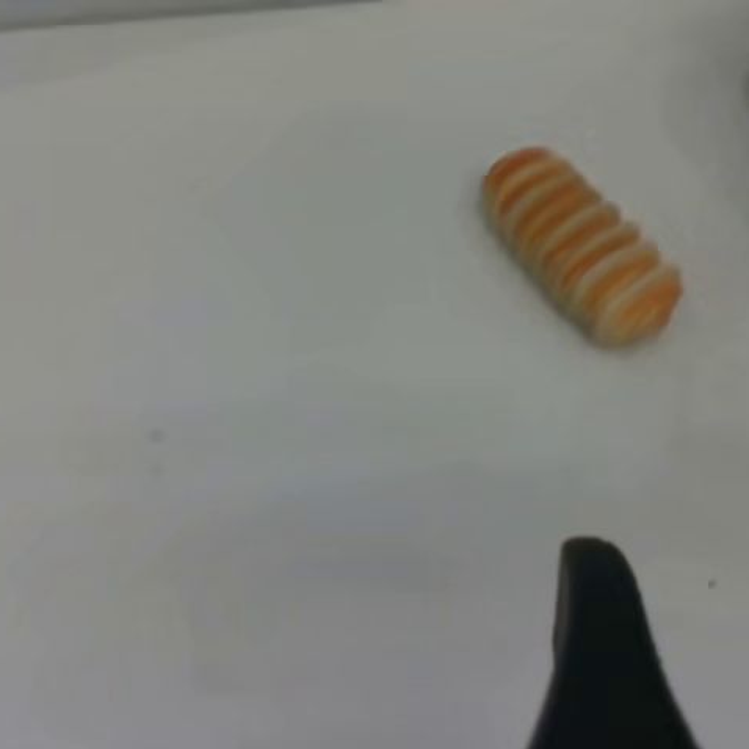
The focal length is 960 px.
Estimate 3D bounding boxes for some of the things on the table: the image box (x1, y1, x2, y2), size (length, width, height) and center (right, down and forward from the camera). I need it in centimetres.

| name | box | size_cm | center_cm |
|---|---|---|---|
| orange striped bread | [483, 147, 682, 346] | [13.9, 5.3, 4.0] | [11.4, -7.0, 54.8] |

